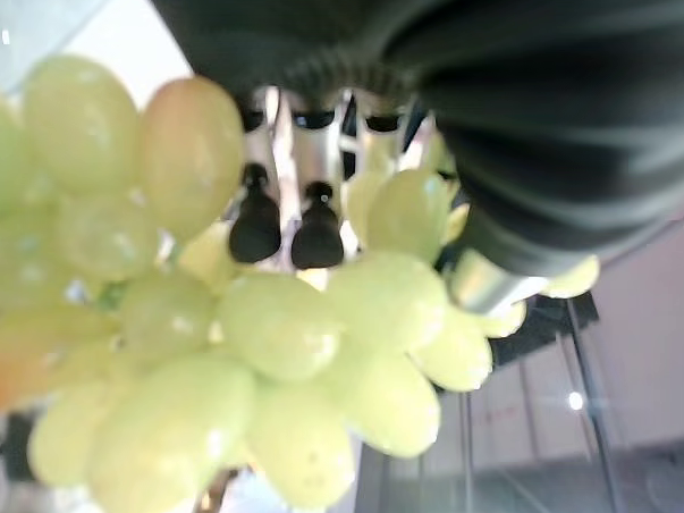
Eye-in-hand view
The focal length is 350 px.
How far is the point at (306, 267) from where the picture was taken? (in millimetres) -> Around 101 millimetres.
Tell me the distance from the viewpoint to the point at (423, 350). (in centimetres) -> 9.2 centimetres or so.
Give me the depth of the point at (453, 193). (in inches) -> Maybe 3.9 inches.
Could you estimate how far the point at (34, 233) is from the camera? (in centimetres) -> 7.1 centimetres from the camera.
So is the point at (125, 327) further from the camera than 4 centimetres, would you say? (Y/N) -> Y
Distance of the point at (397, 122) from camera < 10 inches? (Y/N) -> Y
